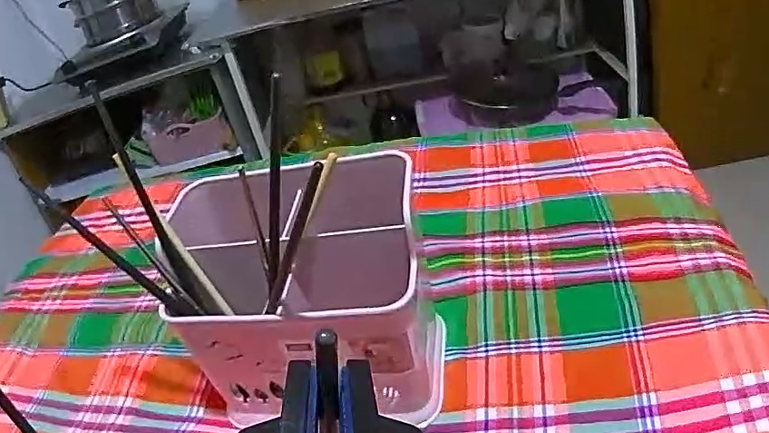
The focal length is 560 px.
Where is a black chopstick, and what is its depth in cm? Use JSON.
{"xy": [307, 196], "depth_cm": 28.6}
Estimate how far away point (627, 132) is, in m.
0.53
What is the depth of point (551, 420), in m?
0.30
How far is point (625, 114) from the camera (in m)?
1.33
